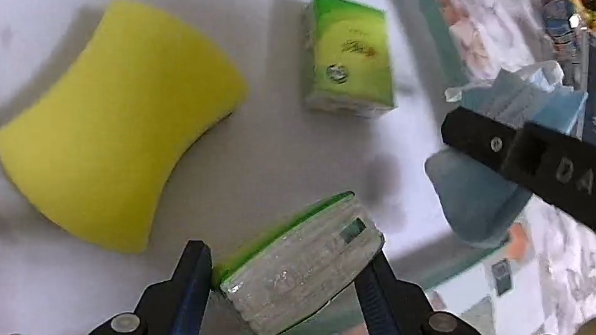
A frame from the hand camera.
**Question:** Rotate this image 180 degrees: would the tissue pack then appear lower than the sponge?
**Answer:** no

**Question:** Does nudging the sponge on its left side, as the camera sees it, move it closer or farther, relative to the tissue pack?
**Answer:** closer

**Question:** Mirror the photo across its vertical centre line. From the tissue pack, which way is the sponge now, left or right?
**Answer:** right

